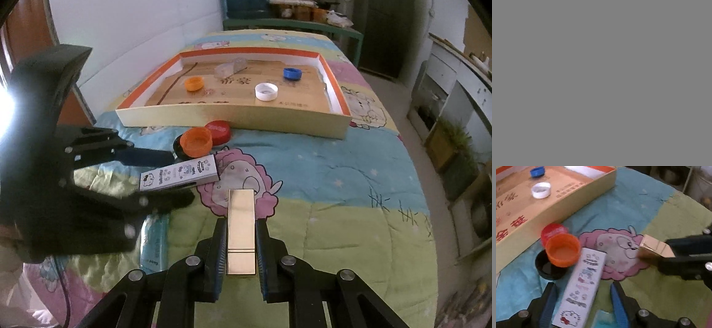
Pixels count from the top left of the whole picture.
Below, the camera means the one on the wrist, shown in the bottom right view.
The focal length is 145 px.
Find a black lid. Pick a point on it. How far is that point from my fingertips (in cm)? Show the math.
Where the fingertips would meet: pixel (584, 286), depth ~ 13.1 cm
Black lid: pixel (551, 268), depth ~ 12.7 cm
Ahead = object depth - fingertip depth = 12.7 - 13.1 = -0.4 cm
Right of the fingertips ~ -3.0 cm
Down from the fingertips ~ -1.6 cm
Total distance = sqrt(ahead**2 + right**2 + down**2) = sqrt((-0.4)**2 + (-3.0)**2 + (-1.6)**2) = 3.4 cm
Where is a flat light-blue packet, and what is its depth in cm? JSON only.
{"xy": [606, 326], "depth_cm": 10.4}
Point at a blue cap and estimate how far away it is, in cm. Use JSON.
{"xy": [536, 172], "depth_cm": 23.5}
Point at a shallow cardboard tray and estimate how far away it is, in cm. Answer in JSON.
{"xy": [521, 238], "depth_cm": 13.6}
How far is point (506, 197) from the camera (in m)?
0.208
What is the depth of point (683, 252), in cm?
11.6
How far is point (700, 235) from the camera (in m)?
0.100
